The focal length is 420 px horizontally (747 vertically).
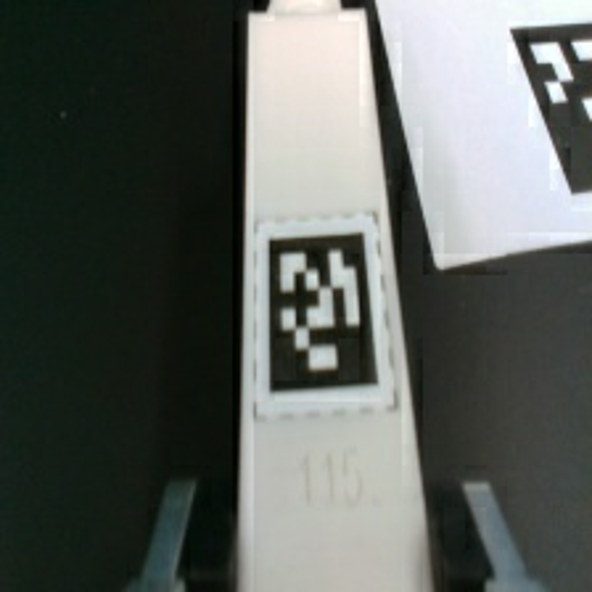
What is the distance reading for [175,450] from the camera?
0.103m

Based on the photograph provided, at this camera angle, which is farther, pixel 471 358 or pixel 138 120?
pixel 138 120

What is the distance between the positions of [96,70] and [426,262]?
116 mm

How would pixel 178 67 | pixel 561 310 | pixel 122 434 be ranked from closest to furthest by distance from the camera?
1. pixel 122 434
2. pixel 561 310
3. pixel 178 67

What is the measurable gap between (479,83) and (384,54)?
3.5cm

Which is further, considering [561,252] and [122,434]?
[561,252]

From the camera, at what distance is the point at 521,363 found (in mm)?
117

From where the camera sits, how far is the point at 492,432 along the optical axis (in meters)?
0.110

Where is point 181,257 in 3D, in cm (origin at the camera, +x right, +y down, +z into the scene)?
(-3.5, -0.6, 12.1)

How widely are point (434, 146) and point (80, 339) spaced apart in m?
0.114

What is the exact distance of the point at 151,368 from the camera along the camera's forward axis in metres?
0.110

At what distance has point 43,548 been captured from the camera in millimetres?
94

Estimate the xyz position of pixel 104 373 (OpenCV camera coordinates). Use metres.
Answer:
(-0.051, 0.012, 0.108)

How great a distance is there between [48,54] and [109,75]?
2.2cm

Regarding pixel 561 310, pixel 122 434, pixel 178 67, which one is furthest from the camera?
pixel 178 67

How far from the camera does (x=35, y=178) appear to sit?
128 mm

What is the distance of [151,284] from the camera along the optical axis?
0.387 feet

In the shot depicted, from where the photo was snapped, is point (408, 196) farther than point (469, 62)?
No

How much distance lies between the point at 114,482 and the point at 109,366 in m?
0.018

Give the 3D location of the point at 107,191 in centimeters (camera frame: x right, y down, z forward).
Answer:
(-5.9, -1.7, 12.8)

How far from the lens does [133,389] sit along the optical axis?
107mm

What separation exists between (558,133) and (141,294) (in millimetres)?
143

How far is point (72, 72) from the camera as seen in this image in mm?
143
